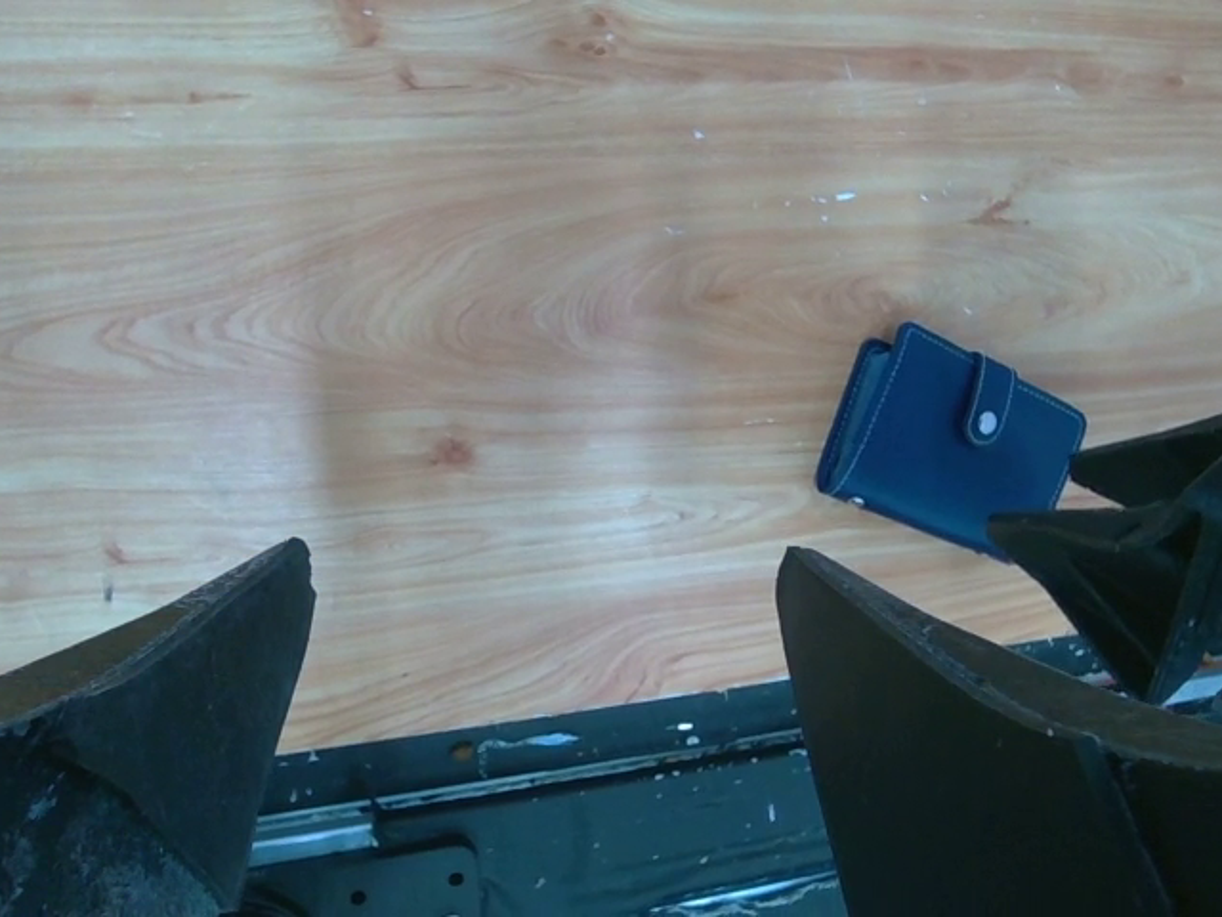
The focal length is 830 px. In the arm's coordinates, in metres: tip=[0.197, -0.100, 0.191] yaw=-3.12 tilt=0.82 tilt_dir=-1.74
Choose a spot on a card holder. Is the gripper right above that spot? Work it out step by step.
Card holder: at (955, 440)
Going straight down, the gripper lands at: (453, 471)
Gap right in the picture: about 0.214 m
Gap up in the picture: about 0.013 m
Picture right, in the arm's axes = (cos(yaw), sin(yaw)) = (cos(-3.12), sin(-3.12)) = (-1.000, -0.022)
Picture up, in the arm's axes = (-sin(yaw), cos(yaw)) = (0.022, -1.000)
Move = gap right * picture right + gap up * picture up = 0.214 * (-1.000, -0.022) + 0.013 * (0.022, -1.000) = (-0.214, -0.018) m
Target = tip + move = (0.197, -0.100) + (-0.214, -0.018) = (-0.017, -0.118) m
Distance to move = sqrt((-0.214)^2 + (-0.018)^2) = 0.215 m
Lined up (within 0.02 m)? 0.215 >= 0.02, so no
